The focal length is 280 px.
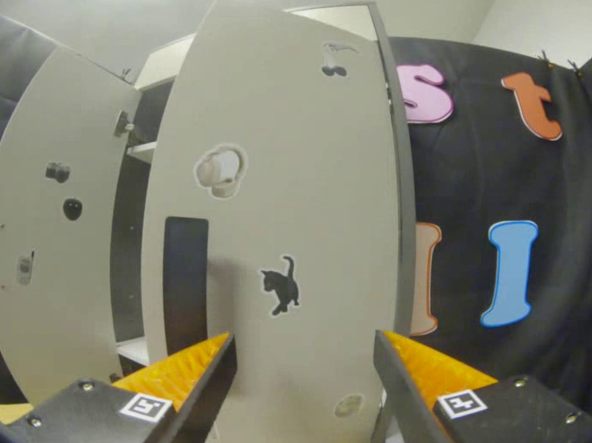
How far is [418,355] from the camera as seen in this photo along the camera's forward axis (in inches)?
4.32

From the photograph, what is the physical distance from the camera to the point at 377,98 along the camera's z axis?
0.30 m

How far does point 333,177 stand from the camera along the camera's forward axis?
27.0 cm

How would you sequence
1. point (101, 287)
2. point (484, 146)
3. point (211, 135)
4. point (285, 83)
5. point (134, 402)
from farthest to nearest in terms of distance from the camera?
1. point (484, 146)
2. point (101, 287)
3. point (285, 83)
4. point (211, 135)
5. point (134, 402)

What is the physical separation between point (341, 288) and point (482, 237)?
496mm

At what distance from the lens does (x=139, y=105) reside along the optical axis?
1.547ft

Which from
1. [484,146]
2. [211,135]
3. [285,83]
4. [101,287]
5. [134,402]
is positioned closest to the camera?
[134,402]

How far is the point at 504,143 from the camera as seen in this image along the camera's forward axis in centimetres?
53.4

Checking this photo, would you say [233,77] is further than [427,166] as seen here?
No

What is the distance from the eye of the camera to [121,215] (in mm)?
462

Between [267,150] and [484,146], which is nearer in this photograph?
[267,150]

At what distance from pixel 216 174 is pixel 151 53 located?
55.4 cm

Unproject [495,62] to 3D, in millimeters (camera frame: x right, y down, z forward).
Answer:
(610, -562, 539)

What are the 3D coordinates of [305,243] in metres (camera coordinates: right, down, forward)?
(0.009, 0.023, 0.255)

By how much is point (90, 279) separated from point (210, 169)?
0.36 m

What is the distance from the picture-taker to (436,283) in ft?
1.91

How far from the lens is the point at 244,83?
9.66 inches

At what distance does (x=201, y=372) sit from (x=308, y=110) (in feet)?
0.89

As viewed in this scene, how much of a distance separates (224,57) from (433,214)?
0.56 m

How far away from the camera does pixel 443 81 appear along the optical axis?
1.923 ft

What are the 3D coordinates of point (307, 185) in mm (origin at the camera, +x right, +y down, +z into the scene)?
(11, -39, 260)

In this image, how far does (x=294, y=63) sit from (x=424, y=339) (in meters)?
0.70

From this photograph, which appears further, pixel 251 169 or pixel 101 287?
pixel 101 287
